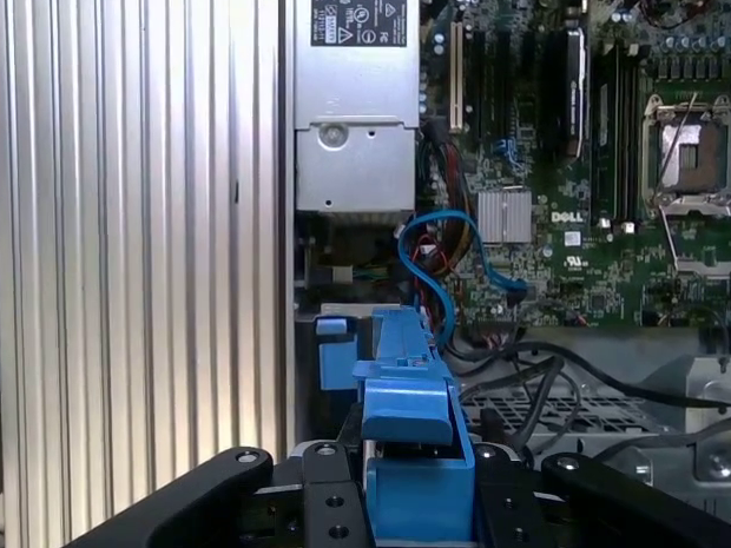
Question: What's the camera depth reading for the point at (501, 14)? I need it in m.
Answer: About 0.385 m.

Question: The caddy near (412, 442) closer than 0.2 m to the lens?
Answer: Yep.

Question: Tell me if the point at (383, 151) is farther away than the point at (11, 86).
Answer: Nope.

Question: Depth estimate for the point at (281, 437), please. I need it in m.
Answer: About 0.407 m.

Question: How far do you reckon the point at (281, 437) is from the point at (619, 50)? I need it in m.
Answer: About 0.427 m.

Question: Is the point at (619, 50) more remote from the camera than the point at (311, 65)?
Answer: Yep.

